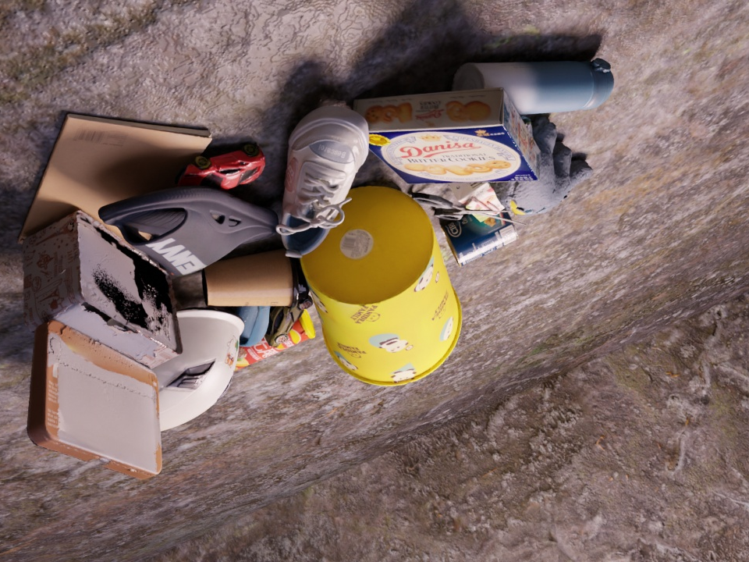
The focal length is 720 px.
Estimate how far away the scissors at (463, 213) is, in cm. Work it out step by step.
Opposite edges: (411, 197), (516, 223)
Actual span across the view ≈ 16.2 cm
Apparent span = √((516 - 411)² + (223 - 197)²) = 108 px
Depth = focal length × actual span / apparent span = 720 × 16.2 / 108 = 108.0 cm
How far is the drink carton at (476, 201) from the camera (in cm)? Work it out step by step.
Opposite edges: (448, 185), (504, 209)
Actual span across the view ≈ 9.3 cm
Apparent span = √((504 - 448)² + (209 - 185)²) = 61 px
Depth = focal length × actual span / apparent span = 720 × 9.3 / 61 = 109.8 cm
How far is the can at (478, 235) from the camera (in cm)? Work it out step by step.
Opposite edges: (448, 244), (509, 215)
Actual span across the view ≈ 11.3 cm
Apparent span = √((509 - 448)² + (244 - 215)²) = 68 px
Depth = focal length × actual span / apparent span = 720 × 11.3 / 68 = 119.6 cm
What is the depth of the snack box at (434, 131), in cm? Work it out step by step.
Opposite edges: (368, 139), (532, 133)
Actual span across the view ≈ 19.6 cm
Apparent span = √((532 - 368)² + (139 - 133)²) = 164 px
Depth = focal length × actual span / apparent span = 720 × 19.6 / 164 = 86.0 cm
